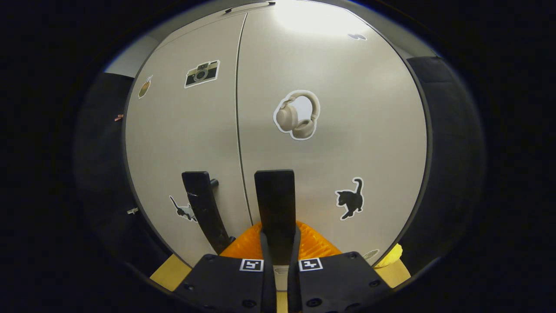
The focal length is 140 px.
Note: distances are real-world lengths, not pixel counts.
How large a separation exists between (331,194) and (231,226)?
0.437 ft

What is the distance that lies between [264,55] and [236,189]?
6.95 inches

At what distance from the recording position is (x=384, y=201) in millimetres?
138

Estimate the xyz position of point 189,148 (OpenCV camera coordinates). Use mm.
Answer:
(-106, -16, 140)

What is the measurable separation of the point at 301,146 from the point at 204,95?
128 millimetres

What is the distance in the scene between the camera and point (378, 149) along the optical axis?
0.415 feet

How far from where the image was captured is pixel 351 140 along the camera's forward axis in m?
0.13

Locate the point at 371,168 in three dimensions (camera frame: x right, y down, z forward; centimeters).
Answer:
(10.4, 1.1, 13.1)

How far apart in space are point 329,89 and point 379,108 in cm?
6.4

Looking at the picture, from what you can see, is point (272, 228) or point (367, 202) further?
point (367, 202)

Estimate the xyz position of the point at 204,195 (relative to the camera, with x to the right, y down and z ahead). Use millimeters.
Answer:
(-68, 37, 110)

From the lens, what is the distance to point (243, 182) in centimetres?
14.3

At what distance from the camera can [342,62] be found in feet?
0.36

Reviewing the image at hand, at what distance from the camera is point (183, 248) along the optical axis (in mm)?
186

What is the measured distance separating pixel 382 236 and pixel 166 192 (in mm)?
359

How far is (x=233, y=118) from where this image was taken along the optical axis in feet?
0.43

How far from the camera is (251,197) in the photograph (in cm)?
14.6

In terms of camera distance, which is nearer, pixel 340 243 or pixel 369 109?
pixel 369 109

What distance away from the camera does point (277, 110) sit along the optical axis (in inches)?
4.99

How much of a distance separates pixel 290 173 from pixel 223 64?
0.526ft

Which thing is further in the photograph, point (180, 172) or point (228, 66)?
point (180, 172)
